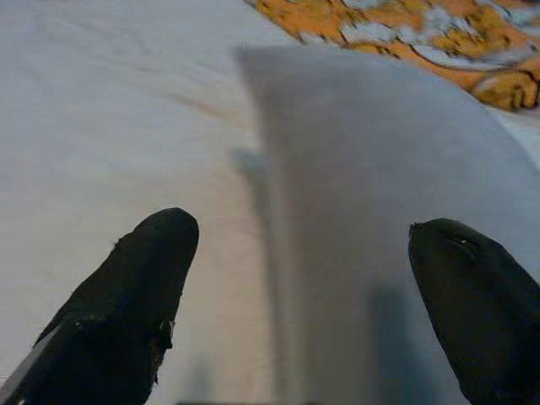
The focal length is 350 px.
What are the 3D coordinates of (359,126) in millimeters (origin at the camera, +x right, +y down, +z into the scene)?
(59, -50, 229)

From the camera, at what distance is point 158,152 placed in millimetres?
433

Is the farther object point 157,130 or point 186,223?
point 157,130

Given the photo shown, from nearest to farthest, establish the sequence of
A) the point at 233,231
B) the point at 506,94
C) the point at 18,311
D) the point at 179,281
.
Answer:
the point at 179,281, the point at 18,311, the point at 233,231, the point at 506,94

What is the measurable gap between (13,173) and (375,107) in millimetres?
391

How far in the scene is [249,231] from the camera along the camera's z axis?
354 millimetres

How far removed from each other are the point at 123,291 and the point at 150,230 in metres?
0.03

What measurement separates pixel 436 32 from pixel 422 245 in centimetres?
83.4

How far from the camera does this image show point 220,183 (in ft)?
1.32

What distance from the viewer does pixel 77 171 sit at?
398 millimetres

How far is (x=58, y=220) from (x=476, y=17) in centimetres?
99.0

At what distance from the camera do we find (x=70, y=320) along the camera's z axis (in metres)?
0.06

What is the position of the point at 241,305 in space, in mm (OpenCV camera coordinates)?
(-25, 87, 292)

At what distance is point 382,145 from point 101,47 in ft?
2.00

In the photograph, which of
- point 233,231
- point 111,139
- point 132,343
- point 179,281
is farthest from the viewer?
point 111,139

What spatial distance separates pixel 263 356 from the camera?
0.867 feet

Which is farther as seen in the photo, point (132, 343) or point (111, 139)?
point (111, 139)

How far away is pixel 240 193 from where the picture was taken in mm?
394

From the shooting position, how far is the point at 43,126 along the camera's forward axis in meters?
0.45

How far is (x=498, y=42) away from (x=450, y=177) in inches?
28.88

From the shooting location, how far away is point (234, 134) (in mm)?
474

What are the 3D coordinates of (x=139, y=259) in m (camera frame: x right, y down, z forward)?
(-0.028, 0.012, 0.074)

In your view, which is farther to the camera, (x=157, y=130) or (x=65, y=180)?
(x=157, y=130)
